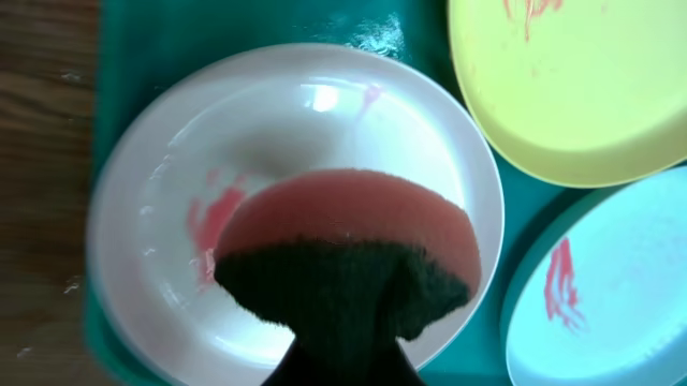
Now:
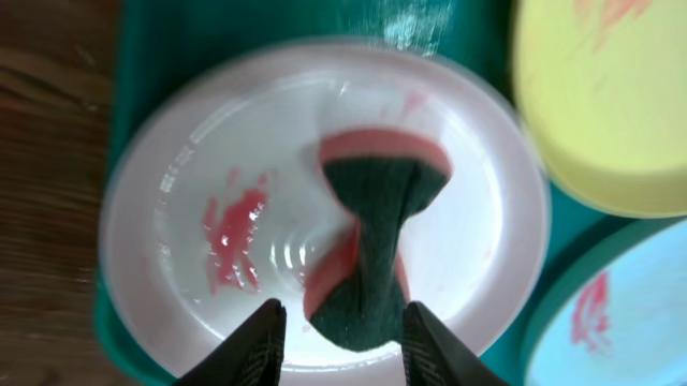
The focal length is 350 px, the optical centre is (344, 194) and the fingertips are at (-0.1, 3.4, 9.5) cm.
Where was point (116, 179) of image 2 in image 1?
[104, 183]
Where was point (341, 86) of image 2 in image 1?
[305, 85]
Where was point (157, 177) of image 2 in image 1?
[142, 180]
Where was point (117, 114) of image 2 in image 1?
[100, 124]
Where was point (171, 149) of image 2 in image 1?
[154, 153]
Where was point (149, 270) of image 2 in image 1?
[138, 272]
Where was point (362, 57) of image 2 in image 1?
[321, 58]
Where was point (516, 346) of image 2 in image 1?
[497, 316]
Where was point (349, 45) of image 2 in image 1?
[309, 47]
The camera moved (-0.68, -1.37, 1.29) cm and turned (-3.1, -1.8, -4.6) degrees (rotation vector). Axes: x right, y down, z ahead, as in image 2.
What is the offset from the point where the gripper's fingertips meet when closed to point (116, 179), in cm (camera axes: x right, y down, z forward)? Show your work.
Match in image 1: (104, 183)
Lens distortion: small
With the camera's turn undone = (104, 183) rotated by (3.1, 1.8, 4.6) degrees = (121, 146)
Parallax in y = 146 - 179 = -33 px
Pixels from centre = 146 - 194 = -48 px
Depth = (focal length * move down - pixels from centre * move ahead) / parallax = (350 * (-1.37) - (-48) * 1.29) / (-33) = (-479.5 - (-61.92)) / (-33) = -417.58 / (-33) = 12.7 cm
Right of the camera = (x - centre x) * depth / focal length = (116 - 344) * 12.7 / 350 = -8.3 cm
Down from the camera = (y - centre y) * depth / focal length = (179 - 194) * 12.7 / 350 = -0.5 cm
Offset = (right, down, depth) - fingertips = (-8.3, -0.5, 12.7) - (-0.1, 3.4, 9.5) = (-8.2, -3.9, 3.2) cm
Would closing now pinch that exact spot? no
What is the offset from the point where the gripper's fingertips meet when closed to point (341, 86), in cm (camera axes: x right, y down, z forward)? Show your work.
Match in image 1: (305, 85)
Lens distortion: small
With the camera's turn undone = (305, 85) rotated by (3.1, 1.8, 4.6) degrees = (325, 62)
Parallax in y = 62 - 86 = -24 px
Pixels from centre = 62 - 194 = -132 px
Depth = (focal length * move down - pixels from centre * move ahead) / parallax = (350 * (-1.37) - (-132) * 1.29) / (-24) = (-479.5 - (-170.28)) / (-24) = -309.22 / (-24) = 12.9 cm
Right of the camera = (x - centre x) * depth / focal length = (341 - 344) * 12.9 / 350 = -0.1 cm
Down from the camera = (y - centre y) * depth / focal length = (86 - 194) * 12.9 / 350 = -4.0 cm
Offset = (right, down, depth) - fingertips = (-0.1, -4.0, 12.9) - (-0.1, 3.4, 9.5) = (0.0, -7.4, 3.4) cm
Would closing now pinch that exact spot? no
